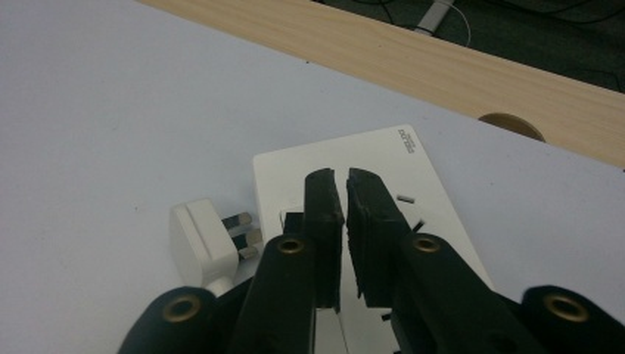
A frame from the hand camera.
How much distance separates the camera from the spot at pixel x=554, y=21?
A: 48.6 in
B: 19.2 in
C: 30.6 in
A
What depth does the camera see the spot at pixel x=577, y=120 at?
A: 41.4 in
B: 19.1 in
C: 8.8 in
C
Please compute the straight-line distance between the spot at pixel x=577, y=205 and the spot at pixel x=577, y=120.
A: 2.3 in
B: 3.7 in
B
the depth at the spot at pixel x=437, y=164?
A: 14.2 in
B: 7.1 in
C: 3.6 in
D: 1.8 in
B
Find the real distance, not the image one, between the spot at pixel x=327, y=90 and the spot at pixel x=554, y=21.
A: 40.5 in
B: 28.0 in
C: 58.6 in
C
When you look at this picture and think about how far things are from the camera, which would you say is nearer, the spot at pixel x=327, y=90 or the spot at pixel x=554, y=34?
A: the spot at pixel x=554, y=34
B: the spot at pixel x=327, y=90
B
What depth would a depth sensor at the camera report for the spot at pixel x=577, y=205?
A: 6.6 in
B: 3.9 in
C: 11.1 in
A
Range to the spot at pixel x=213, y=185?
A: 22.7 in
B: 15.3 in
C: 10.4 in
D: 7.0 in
D
